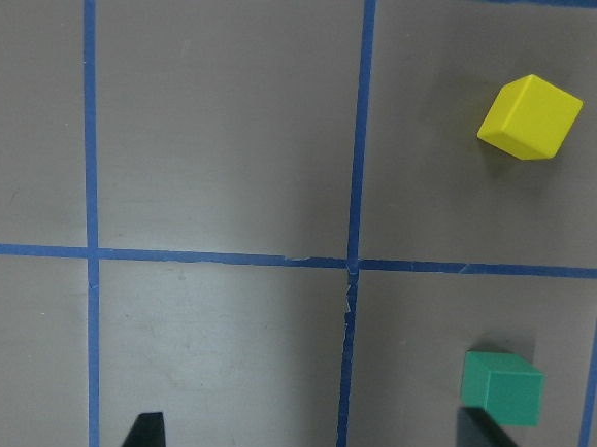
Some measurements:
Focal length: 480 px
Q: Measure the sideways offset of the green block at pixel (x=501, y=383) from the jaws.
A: right: 18.5 cm
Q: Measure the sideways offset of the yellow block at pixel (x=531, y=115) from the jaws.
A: right: 19.4 cm
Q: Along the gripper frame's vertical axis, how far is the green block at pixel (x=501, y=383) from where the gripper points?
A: down: 8.7 cm
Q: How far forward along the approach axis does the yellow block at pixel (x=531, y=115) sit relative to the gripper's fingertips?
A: about 23.8 cm
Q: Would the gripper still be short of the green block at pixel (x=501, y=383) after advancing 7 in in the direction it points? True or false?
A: true
